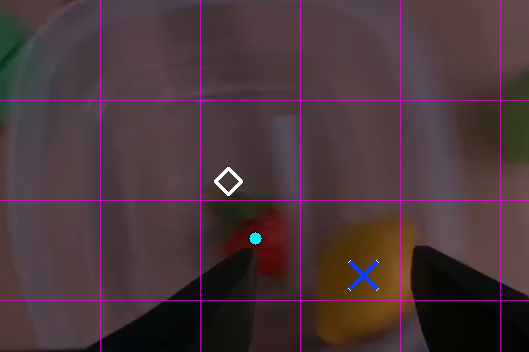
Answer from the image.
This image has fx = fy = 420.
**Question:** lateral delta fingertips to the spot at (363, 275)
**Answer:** 1.5 cm right

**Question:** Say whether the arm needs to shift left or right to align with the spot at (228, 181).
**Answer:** Left

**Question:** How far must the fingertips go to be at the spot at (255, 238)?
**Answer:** About 9.1 cm

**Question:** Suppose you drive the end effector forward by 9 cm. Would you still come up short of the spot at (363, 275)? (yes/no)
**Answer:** No

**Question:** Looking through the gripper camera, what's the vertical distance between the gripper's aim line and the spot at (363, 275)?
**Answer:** 3.4 cm down

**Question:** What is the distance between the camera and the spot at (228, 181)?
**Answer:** About 20.8 cm

